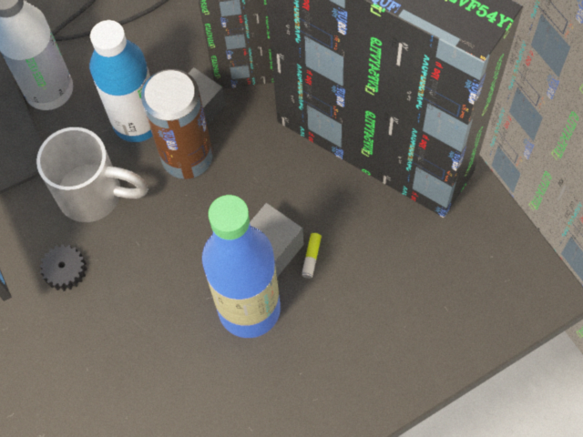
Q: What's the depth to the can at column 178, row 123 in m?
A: 0.957 meters
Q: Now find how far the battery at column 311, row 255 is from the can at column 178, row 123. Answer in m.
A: 0.184 meters
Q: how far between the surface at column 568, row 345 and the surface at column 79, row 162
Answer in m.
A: 1.176 meters
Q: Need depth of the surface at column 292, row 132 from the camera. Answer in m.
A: 1.086 meters
